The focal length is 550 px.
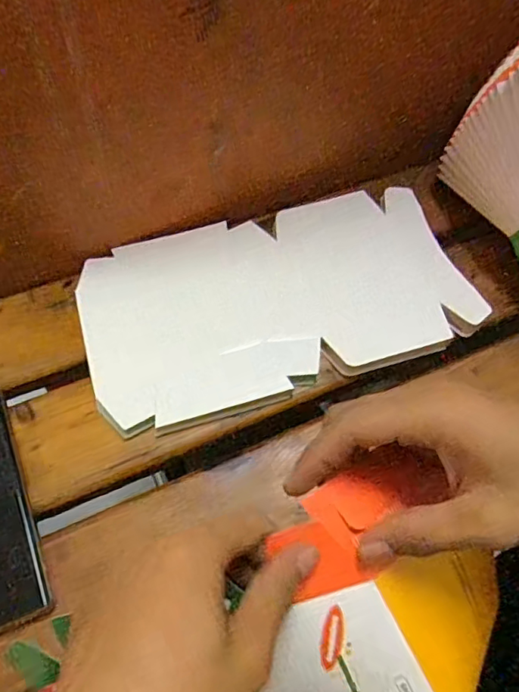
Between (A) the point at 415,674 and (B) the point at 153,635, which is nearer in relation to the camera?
(B) the point at 153,635

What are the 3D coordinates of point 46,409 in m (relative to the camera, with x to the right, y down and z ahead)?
(-0.165, 0.050, 0.423)

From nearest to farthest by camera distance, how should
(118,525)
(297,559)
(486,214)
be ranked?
(297,559) < (118,525) < (486,214)

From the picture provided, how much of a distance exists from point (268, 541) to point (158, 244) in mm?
329

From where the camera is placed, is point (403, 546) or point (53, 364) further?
point (53, 364)

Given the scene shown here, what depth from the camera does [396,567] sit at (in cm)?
24.5

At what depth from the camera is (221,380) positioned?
43.4 centimetres

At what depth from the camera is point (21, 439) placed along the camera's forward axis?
407 millimetres

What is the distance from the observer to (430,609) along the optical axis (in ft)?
0.83

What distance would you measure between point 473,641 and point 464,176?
1.264 ft

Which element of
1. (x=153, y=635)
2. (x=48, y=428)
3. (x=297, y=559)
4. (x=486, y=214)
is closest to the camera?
(x=153, y=635)

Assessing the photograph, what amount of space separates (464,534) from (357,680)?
87 millimetres

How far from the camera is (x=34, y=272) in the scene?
0.49 metres

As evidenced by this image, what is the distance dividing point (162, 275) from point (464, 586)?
1.120 feet

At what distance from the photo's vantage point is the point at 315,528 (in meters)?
0.24

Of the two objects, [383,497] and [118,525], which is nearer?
[383,497]

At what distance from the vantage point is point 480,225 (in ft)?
1.66

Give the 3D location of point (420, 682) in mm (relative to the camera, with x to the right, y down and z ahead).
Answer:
(72, 151, 245)

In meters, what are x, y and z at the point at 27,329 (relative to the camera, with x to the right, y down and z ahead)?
(-0.197, -0.014, 0.464)

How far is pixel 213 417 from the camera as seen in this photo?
0.42 m

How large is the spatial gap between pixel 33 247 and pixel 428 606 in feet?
1.36

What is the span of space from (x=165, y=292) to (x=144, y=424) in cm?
13.1

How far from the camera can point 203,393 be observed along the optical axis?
42.5cm
